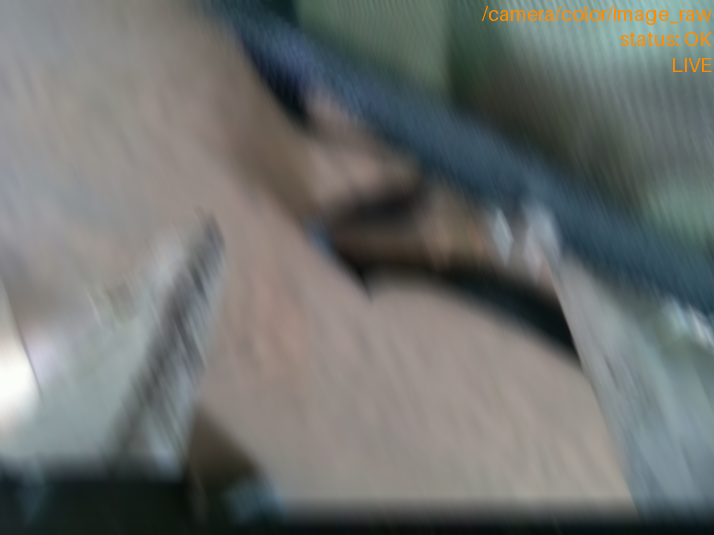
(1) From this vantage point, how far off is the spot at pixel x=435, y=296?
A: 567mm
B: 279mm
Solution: B
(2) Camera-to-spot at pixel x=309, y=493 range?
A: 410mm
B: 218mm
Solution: A
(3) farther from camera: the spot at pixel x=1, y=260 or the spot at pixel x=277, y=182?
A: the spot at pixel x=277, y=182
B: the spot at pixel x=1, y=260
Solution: B
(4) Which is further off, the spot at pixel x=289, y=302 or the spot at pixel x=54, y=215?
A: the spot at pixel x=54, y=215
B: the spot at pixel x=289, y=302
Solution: A
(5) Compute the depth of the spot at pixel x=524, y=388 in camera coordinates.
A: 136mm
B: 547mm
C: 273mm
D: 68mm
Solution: C
